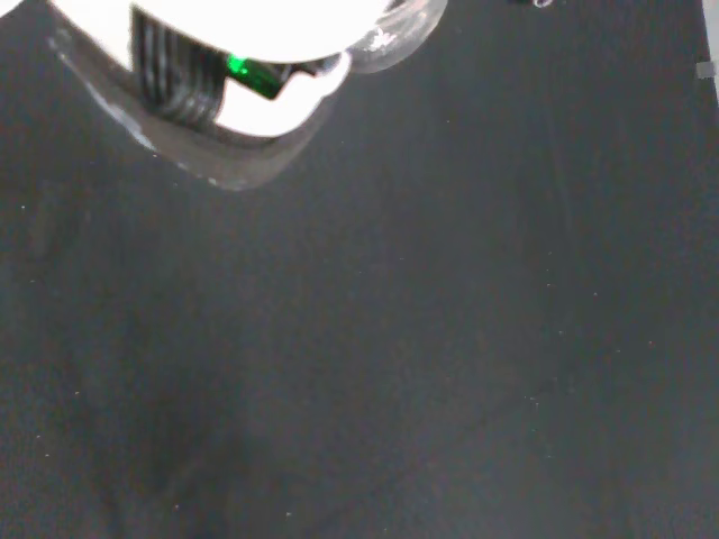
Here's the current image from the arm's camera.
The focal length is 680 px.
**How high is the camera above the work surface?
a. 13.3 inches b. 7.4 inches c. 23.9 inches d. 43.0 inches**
a.

